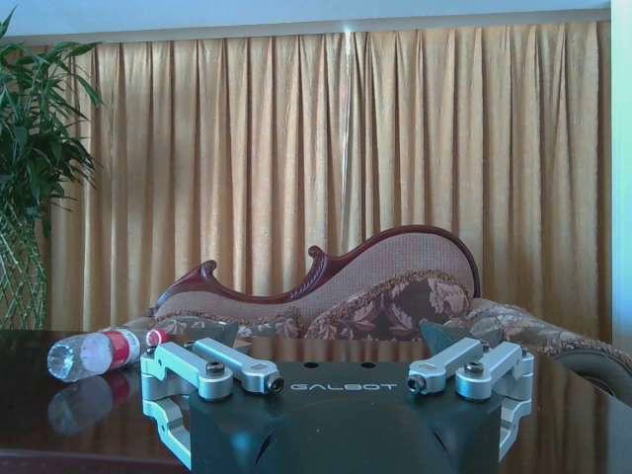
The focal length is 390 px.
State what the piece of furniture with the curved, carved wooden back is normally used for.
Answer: Sitting or lounging on
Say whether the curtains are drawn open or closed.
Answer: The curtains are drawn closed.
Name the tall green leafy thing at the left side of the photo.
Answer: It is a potted-style plant with long green leaves.
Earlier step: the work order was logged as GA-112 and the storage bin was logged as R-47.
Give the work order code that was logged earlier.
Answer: GA-112
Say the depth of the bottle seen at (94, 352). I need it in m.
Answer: 0.55
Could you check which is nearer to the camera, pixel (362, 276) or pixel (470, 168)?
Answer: pixel (362, 276)
